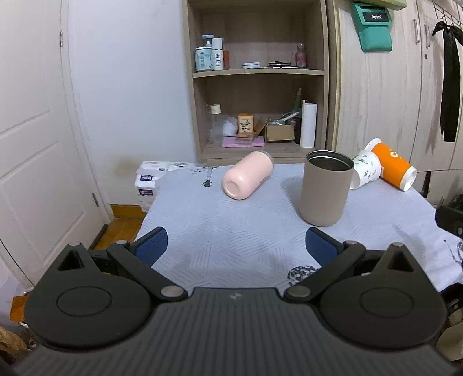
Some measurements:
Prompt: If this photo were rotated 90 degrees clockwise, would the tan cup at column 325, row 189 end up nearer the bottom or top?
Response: bottom

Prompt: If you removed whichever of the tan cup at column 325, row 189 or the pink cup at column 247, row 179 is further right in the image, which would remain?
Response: the pink cup

